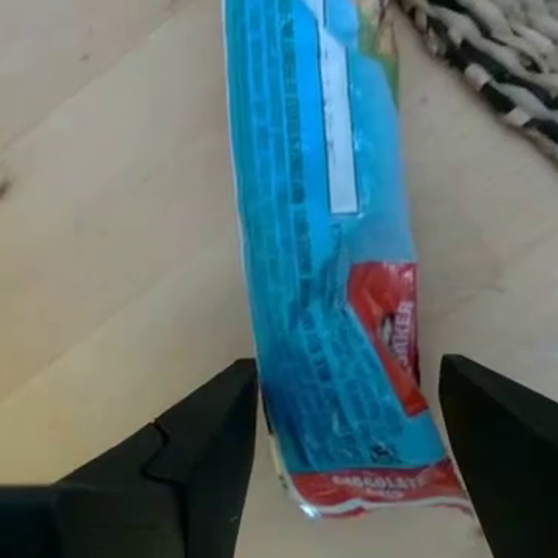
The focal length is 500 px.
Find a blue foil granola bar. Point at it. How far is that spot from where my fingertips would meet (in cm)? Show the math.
Where the fingertips would meet: at (347, 371), depth ≈ 11.0 cm
Blue foil granola bar: at (320, 233), depth ≈ 9.4 cm
Ahead = object depth - fingertip depth = 9.4 - 11.0 = -1.6 cm
Right of the fingertips ≈ -0.6 cm
Down from the fingertips ≈ -2.9 cm
Distance = √(ahead² + right² + down²) = √((-1.6)² + (-0.6)² + (-2.9)²) = 3.4 cm
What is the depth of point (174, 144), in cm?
12.4
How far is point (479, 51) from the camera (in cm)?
11.5
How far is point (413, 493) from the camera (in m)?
0.097
